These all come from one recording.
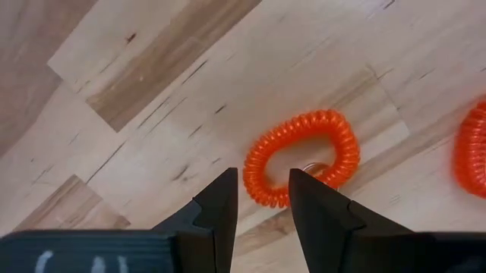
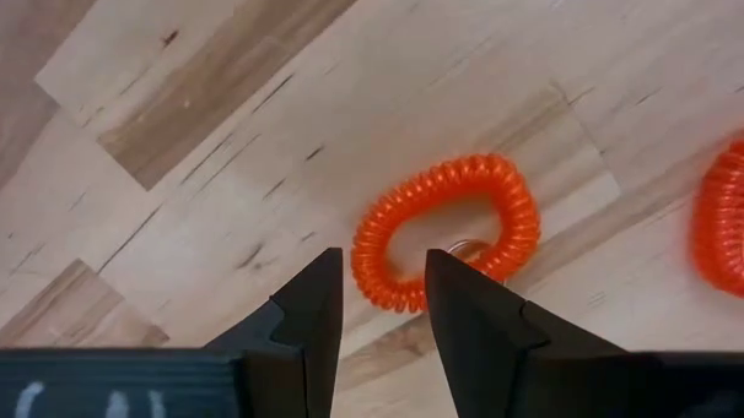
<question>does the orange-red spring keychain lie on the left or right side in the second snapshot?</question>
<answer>Right.</answer>
